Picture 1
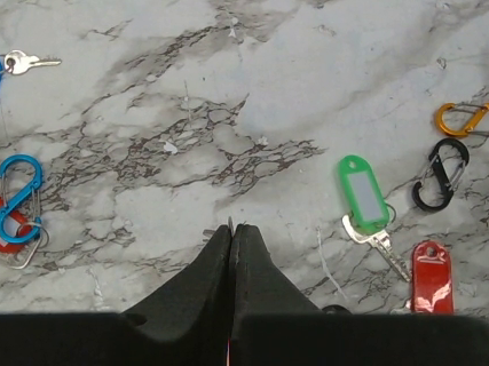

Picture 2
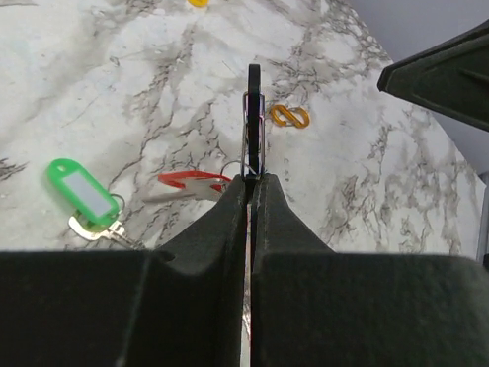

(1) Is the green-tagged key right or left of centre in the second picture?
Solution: Left.
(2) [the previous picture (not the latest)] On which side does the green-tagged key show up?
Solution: Right.
